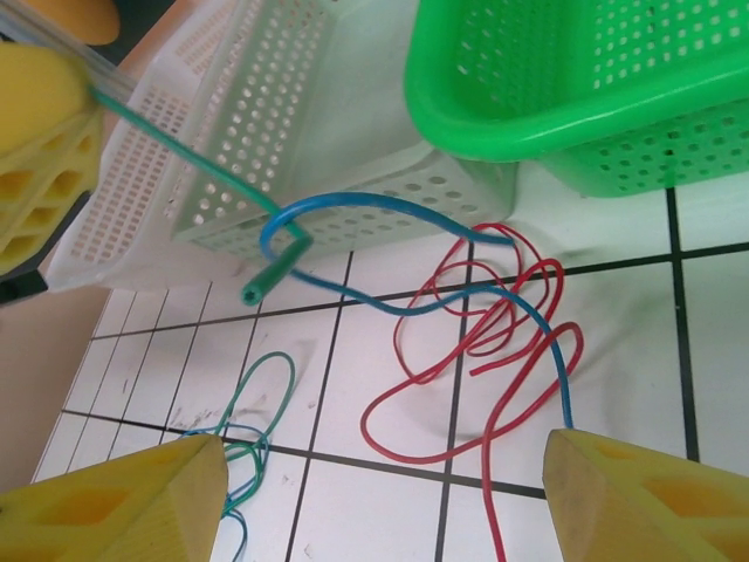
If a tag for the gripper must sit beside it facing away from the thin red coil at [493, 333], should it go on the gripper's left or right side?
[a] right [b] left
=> b
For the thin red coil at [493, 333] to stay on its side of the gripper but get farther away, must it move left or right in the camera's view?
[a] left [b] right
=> b
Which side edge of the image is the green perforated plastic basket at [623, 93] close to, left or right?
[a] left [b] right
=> b
